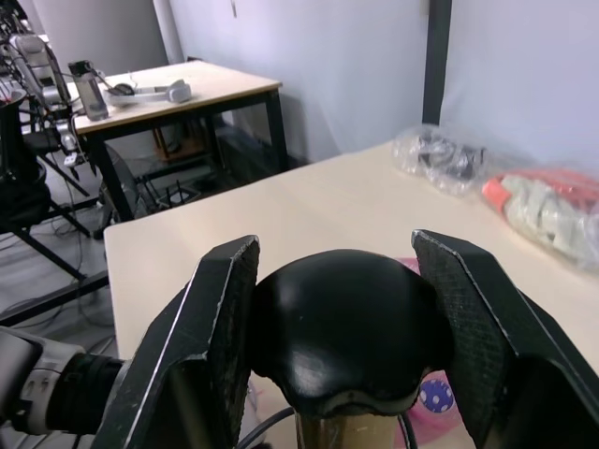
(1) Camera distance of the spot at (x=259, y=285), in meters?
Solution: approx. 0.087 m
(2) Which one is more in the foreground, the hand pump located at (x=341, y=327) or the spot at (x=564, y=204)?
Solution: the hand pump located at (x=341, y=327)
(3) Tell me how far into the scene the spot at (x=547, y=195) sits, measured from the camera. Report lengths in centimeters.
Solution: approx. 54.0 cm
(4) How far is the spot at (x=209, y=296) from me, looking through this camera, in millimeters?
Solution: approx. 66 mm
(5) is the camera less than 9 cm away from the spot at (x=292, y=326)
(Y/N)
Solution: Y
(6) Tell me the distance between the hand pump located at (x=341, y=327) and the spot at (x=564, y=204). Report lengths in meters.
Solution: approx. 0.586 m
